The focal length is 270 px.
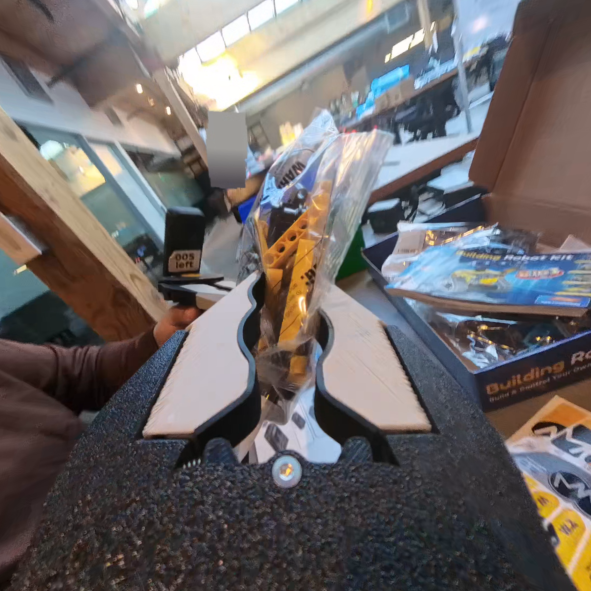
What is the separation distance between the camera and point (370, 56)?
15.048 ft

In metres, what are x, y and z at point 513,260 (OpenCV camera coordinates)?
(0.261, -0.042, 0.328)

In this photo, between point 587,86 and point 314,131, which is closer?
point 314,131

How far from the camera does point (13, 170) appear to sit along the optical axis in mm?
655

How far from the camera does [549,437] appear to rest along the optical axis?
0.712 feet

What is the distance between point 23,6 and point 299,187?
16.382 ft

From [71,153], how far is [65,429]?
4713mm

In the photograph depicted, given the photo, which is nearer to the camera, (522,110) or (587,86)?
(587,86)

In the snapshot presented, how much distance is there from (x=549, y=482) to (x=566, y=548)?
3.8cm

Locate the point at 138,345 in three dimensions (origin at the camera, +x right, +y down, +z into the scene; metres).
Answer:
(-0.238, 0.076, 0.395)

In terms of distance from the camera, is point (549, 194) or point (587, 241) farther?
point (549, 194)

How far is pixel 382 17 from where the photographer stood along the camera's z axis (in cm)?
449.3

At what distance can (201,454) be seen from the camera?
6.2 centimetres

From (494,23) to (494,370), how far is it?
3.450 metres

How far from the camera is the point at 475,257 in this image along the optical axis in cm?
35.8

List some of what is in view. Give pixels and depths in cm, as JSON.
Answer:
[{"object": "wooden post", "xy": [57, 241], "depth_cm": 73.2}]

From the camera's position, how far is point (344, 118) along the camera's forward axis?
4553 mm

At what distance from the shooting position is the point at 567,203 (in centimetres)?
35.0
